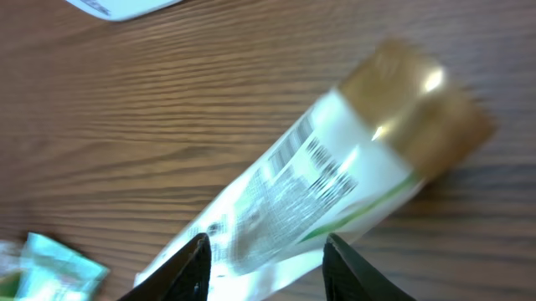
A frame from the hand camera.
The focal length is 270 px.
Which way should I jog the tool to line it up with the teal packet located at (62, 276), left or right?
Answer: Left.
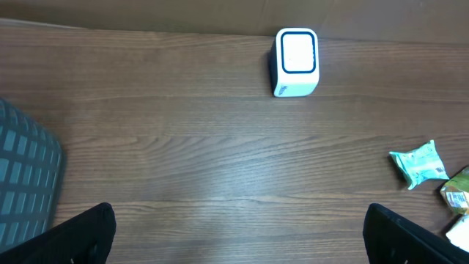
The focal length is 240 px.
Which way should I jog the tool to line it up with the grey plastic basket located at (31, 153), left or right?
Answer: Left.
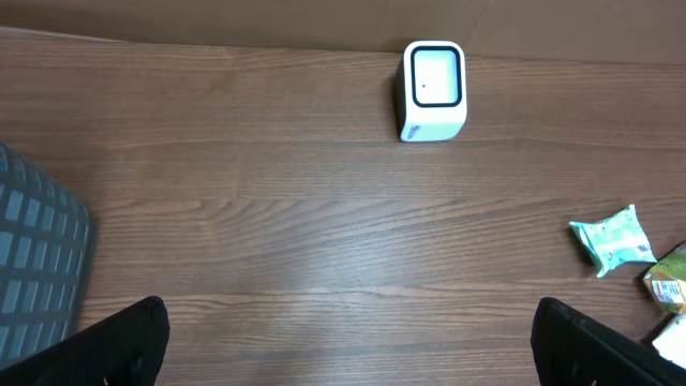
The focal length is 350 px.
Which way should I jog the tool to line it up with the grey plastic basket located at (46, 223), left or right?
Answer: Left.
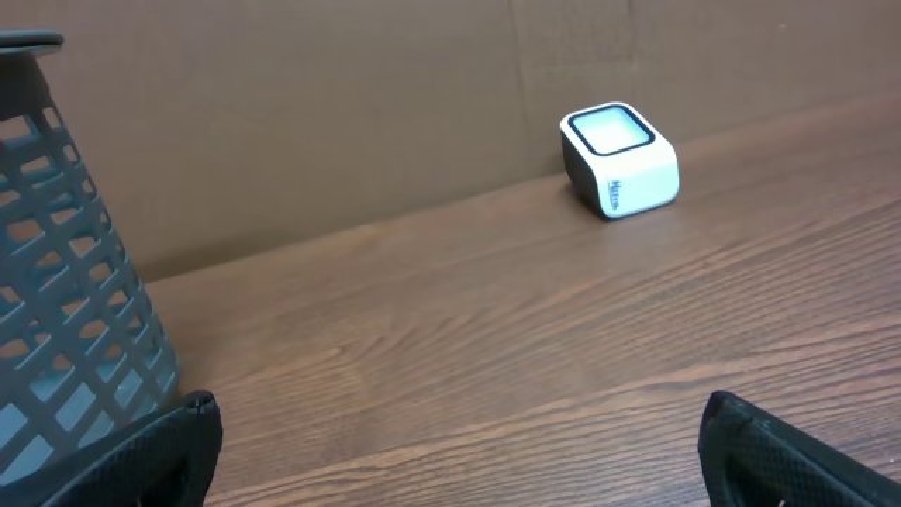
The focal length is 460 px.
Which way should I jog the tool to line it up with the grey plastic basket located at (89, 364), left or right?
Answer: Left.
